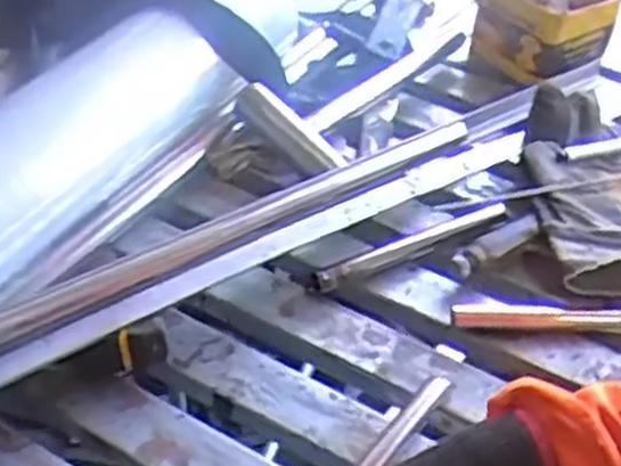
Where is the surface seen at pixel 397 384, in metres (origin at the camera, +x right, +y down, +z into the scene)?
(0.064, 0.113, 0.656)

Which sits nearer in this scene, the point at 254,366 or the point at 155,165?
the point at 254,366

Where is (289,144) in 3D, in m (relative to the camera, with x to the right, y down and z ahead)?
(-0.019, -0.080, 0.795)

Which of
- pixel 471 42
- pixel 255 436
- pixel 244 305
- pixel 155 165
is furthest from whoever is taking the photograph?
pixel 471 42

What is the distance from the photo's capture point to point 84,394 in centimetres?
61.8

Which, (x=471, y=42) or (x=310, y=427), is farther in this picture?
(x=471, y=42)

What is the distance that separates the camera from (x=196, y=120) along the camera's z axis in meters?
0.82

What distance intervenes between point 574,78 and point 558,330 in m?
0.37

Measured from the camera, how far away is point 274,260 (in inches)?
27.02

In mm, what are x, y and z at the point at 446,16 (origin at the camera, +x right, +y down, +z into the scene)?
(160, -256, 1054)

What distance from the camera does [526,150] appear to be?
81.4 centimetres

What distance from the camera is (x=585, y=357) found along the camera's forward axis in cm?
68.5

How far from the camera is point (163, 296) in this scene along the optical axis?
0.65 metres

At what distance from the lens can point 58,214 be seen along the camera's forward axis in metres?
0.70

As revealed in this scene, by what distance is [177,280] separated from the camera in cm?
65.9

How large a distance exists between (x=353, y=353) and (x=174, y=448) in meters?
0.16

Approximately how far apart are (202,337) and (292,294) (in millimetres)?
82

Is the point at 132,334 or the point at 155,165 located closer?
the point at 132,334

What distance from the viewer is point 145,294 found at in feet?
2.12

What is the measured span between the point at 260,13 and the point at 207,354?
1.738 feet

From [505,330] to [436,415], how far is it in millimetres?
101

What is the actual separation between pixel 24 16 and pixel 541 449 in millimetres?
706

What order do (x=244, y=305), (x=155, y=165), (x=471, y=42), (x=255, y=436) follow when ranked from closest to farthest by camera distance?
(x=255, y=436), (x=244, y=305), (x=155, y=165), (x=471, y=42)
